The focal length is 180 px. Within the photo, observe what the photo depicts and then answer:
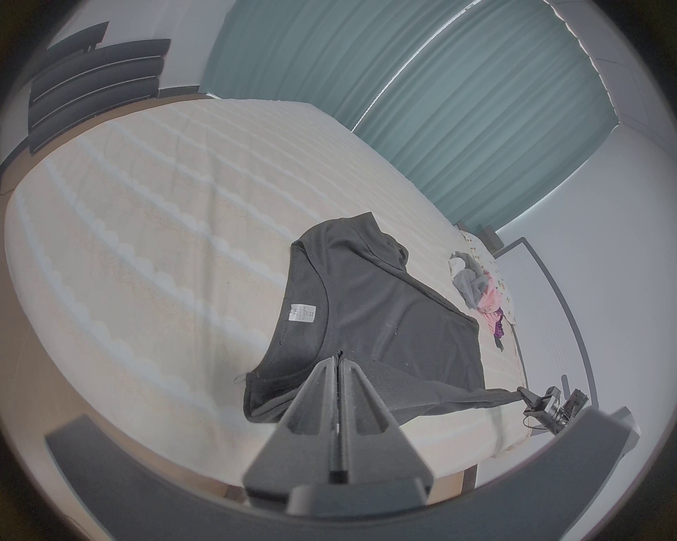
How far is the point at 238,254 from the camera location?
205 mm

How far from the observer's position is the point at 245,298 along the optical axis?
0.18 meters

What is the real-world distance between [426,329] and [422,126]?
1.51 meters

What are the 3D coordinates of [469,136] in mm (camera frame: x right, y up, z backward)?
(1024, 1049, -1030)

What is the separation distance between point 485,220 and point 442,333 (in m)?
1.81

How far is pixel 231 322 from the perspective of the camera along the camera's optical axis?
16.4cm

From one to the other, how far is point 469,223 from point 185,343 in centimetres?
214.5

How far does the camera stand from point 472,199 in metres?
1.40

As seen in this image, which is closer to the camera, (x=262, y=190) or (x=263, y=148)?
(x=262, y=190)

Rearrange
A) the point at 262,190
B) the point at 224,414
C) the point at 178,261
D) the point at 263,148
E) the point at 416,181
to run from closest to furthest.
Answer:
the point at 224,414
the point at 178,261
the point at 262,190
the point at 263,148
the point at 416,181

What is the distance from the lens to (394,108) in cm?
105.7

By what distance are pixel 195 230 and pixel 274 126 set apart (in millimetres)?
472

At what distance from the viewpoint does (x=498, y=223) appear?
1.48 metres

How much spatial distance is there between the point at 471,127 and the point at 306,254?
167.6 cm

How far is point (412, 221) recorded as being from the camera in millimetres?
646

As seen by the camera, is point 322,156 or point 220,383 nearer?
point 220,383

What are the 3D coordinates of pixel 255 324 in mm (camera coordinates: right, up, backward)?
(-86, -57, -178)

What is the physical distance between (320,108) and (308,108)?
51.3 cm

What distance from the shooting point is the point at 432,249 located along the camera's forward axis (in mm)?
621

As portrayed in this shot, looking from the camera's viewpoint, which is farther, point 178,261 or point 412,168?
point 412,168

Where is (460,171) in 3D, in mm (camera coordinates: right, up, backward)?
(1037, 837, -1257)

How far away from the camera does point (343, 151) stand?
0.65 m

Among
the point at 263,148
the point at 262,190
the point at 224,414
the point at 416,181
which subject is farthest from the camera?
the point at 416,181
